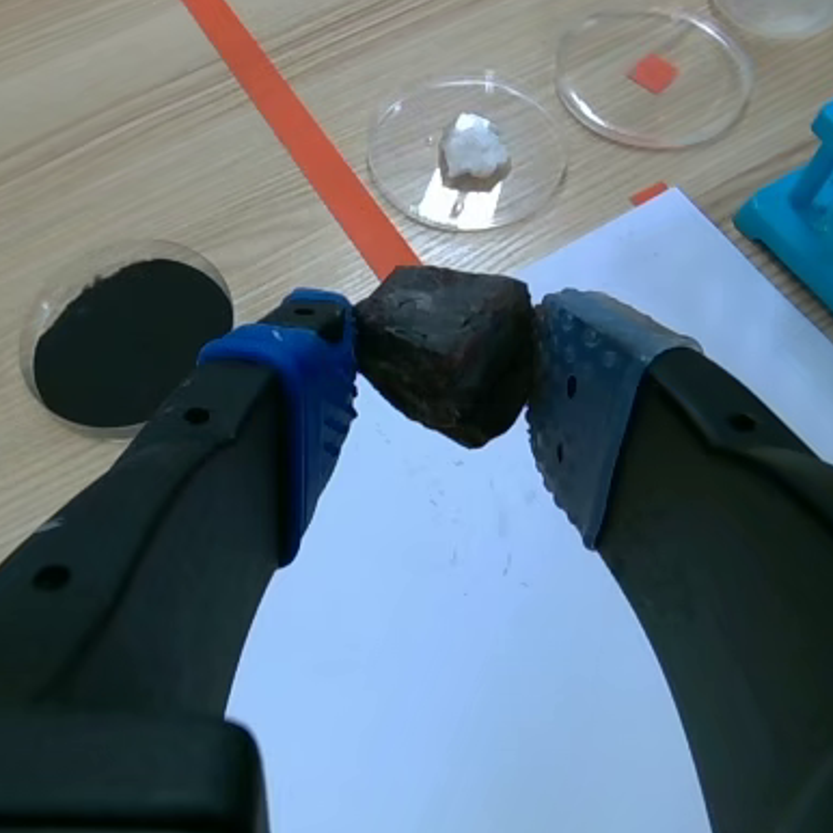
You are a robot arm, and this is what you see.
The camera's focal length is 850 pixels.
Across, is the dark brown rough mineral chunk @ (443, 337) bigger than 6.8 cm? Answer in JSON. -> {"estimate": false}
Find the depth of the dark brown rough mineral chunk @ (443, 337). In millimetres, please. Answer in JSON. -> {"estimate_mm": 130}
